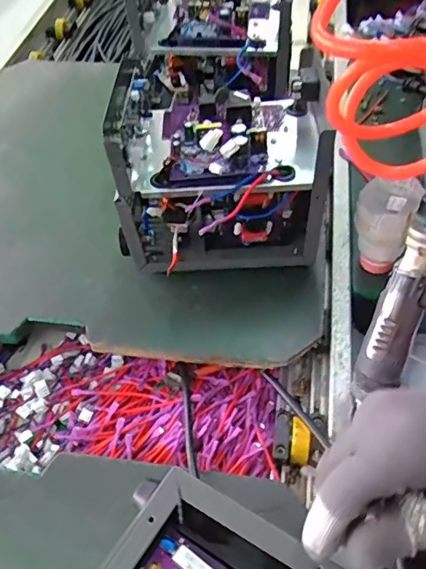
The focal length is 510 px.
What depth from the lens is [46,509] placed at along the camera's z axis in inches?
17.52

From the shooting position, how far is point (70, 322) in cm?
57.5

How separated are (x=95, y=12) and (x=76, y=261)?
836 mm

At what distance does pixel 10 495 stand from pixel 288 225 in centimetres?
39.6

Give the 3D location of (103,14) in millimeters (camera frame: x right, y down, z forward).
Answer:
(-251, -613, 1188)

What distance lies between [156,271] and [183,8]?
0.373 meters

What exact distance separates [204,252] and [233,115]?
15.1 cm

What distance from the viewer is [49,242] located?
0.639m

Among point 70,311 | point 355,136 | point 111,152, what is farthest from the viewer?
point 70,311

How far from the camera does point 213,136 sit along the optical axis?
0.443m

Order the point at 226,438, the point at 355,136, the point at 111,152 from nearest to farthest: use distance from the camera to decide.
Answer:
the point at 355,136 → the point at 111,152 → the point at 226,438

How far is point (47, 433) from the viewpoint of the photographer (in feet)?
1.864

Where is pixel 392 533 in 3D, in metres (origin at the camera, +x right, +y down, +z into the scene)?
(0.089, 0.123, 0.244)

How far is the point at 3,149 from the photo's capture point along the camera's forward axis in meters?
0.793

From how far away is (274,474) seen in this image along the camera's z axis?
1.632 feet

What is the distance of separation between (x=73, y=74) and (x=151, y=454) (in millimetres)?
763

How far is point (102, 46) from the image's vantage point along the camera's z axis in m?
1.084

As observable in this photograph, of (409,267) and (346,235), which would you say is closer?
(409,267)

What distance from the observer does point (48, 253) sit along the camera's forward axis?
24.70 inches

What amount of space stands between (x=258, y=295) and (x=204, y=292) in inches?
2.46

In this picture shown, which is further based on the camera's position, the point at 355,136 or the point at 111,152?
the point at 111,152

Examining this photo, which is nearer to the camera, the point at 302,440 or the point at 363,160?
the point at 363,160

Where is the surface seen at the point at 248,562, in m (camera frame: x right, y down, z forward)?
(0.022, 0.168, 0.300)
